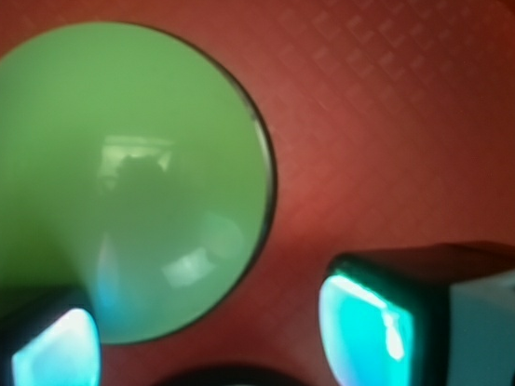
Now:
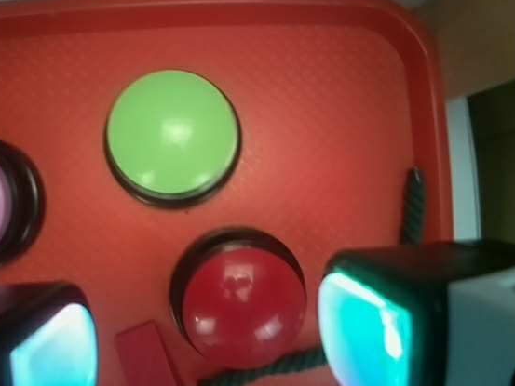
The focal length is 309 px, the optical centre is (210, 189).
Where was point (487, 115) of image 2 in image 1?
out of view
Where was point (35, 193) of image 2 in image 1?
out of view
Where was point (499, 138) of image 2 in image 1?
out of view
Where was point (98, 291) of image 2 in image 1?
out of view
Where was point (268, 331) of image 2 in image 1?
out of view
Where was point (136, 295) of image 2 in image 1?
out of view
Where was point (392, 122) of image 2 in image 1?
out of view
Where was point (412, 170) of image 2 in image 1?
out of view
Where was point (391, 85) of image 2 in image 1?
out of view
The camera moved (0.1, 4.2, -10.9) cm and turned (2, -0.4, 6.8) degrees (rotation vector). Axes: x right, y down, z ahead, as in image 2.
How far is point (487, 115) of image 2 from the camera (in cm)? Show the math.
Match in image 1: out of view, so can't triangulate
Depth ≈ 22.5 cm
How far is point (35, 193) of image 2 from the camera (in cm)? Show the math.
Match in image 1: out of view, so can't triangulate
Depth ≈ 18.6 cm
